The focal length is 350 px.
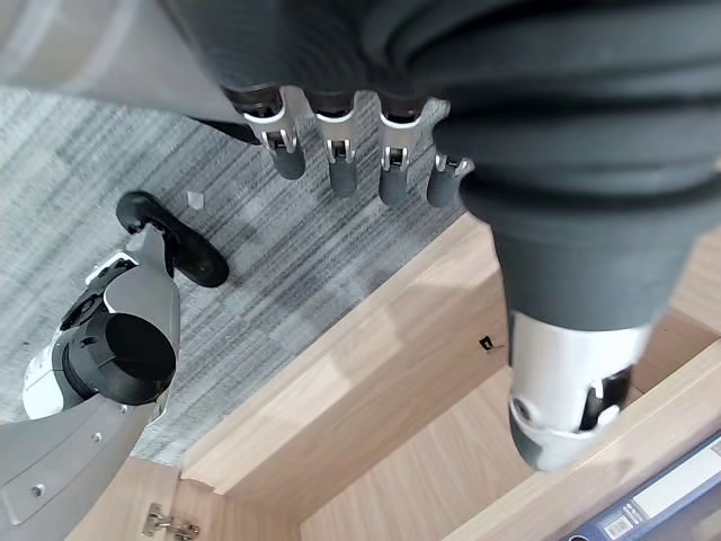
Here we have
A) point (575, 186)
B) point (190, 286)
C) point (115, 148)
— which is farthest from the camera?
point (190, 286)

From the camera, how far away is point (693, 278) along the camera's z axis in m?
0.285

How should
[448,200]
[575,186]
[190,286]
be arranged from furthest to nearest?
[190,286], [448,200], [575,186]

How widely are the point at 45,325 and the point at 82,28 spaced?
0.643 m

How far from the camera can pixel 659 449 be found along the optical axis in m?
0.318

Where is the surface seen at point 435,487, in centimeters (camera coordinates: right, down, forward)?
(13.5, 40.0, 72.1)

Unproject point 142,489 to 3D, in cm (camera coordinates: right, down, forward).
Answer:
(-41.9, 36.7, 65.3)

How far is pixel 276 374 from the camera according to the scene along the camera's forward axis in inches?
28.75

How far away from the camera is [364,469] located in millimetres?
830

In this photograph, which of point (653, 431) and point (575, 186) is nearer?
point (575, 186)

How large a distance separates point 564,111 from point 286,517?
0.989 metres

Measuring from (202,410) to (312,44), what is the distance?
0.797m

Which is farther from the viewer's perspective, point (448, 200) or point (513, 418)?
point (448, 200)

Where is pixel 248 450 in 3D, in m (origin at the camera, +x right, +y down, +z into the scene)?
(-0.245, 0.323, 0.718)

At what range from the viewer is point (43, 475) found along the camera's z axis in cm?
22.2

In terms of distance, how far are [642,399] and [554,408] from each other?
1.022 ft

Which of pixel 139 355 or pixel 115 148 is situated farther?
pixel 115 148

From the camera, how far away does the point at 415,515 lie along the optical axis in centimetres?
71.2

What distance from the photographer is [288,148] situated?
0.153m

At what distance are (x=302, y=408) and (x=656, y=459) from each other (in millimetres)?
555

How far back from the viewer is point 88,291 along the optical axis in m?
0.375

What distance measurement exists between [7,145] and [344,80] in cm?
63.5

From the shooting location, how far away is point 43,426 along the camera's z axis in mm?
237
